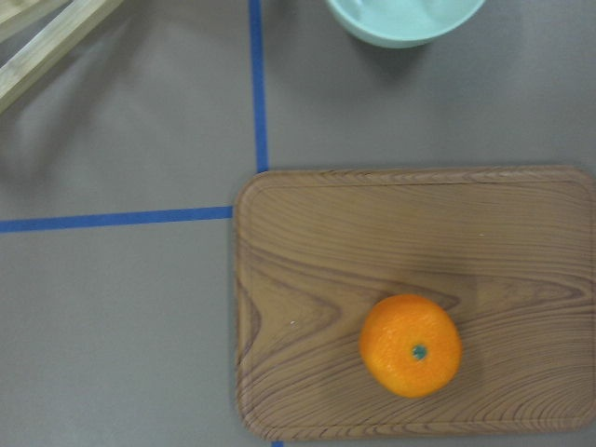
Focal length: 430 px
Camera distance of the surface at x=331, y=100 in centimetres?
36.1 cm

I'd like the distance from the camera to the surface at x=196, y=311. In centimetres, please.
35.7 cm

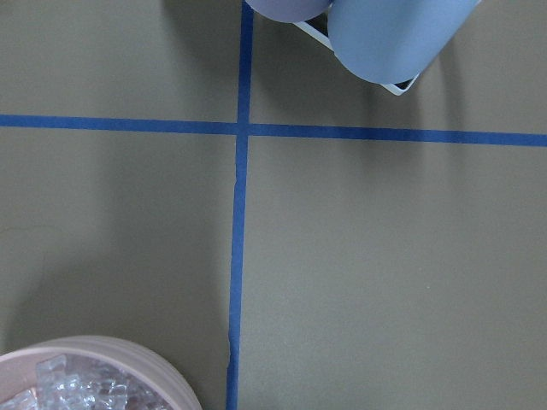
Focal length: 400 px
Camera distance of the surface at x=313, y=337 in centimetres?
34.0 cm

I'd like the distance from the camera to the surface at x=280, y=123. In centimetres, please.
33.0 cm

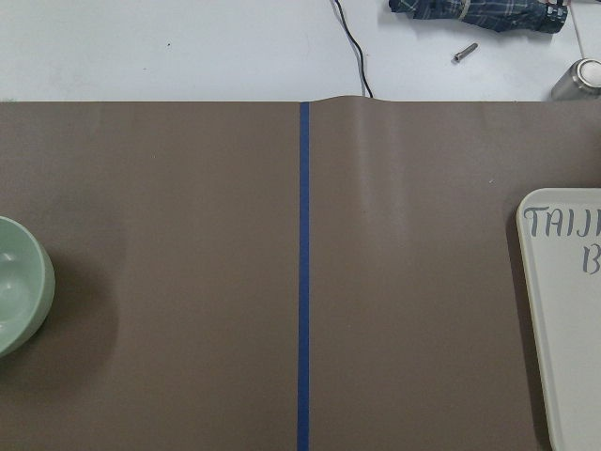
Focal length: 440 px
Camera distance of the surface at x=59, y=92 in centimetres?
62.2 cm

I'd like the distance from the camera to the surface at x=485, y=265. In centimetres, please.
42.8 cm

